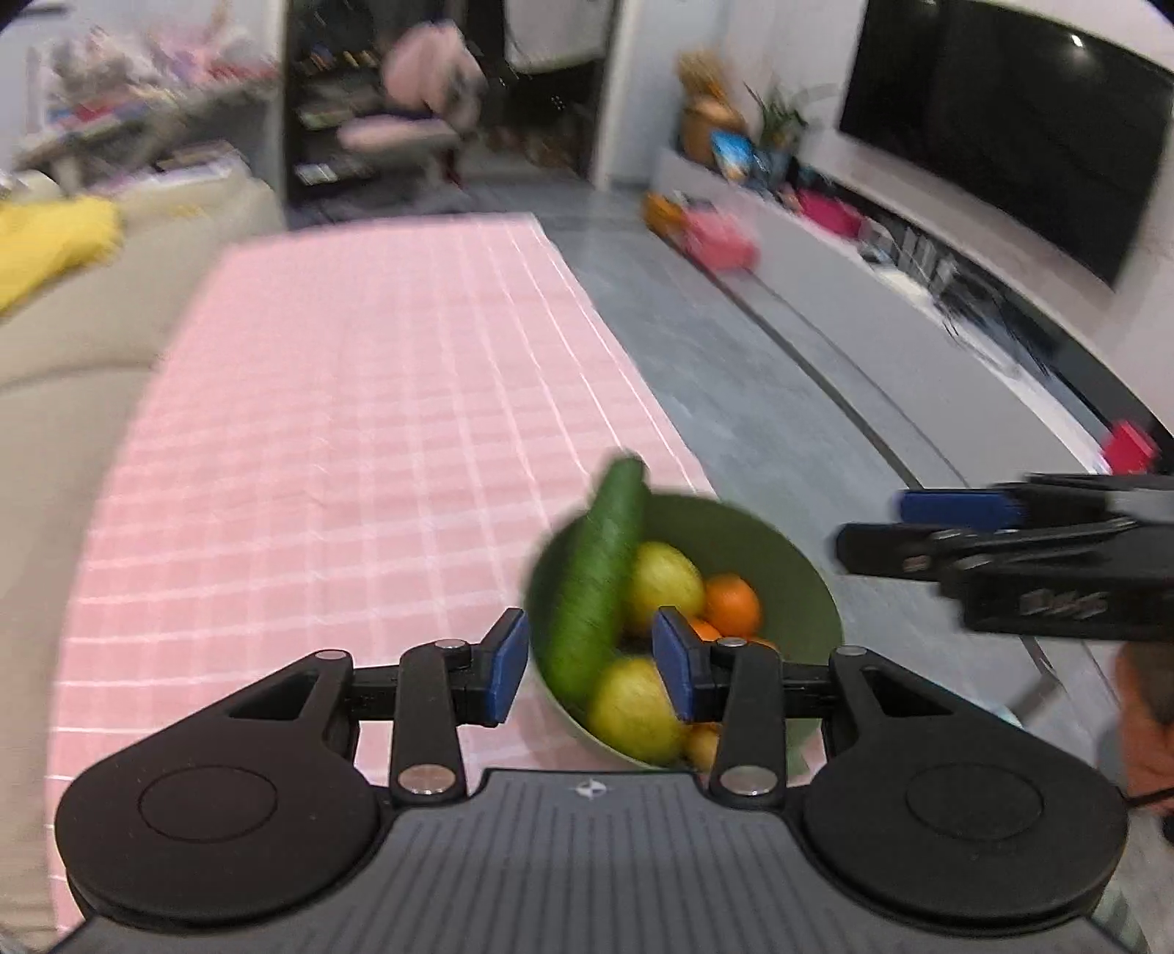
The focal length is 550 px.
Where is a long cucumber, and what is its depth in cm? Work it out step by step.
Location: (599, 579)
Edge pixels: (562, 574), (630, 592)
Size in pixels = sqrt((630 - 562)^2 + (592 - 574)^2) = 70 px
True size ≈ 3.9 cm
Depth = focal length * true size / size in pixels = 550 * 3.9 / 70 = 30.6 cm
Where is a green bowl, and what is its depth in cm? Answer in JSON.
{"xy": [793, 579], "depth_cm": 34.1}
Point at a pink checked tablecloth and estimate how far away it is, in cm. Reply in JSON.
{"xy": [352, 410], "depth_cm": 49.7}
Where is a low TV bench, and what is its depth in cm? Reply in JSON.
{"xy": [916, 309], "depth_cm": 129.9}
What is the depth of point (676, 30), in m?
2.047
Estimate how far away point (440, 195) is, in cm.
200.1
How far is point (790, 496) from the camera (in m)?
1.104
